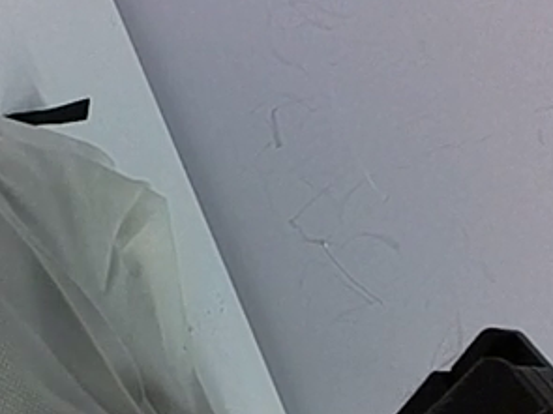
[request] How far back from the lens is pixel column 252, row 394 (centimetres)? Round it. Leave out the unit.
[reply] 67
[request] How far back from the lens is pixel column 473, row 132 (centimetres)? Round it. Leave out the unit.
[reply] 67
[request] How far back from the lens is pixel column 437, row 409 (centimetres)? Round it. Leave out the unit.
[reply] 13
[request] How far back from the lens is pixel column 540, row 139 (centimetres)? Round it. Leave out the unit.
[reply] 65
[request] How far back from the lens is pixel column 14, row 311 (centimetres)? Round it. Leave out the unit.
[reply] 13
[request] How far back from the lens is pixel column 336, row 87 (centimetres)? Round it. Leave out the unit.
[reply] 70
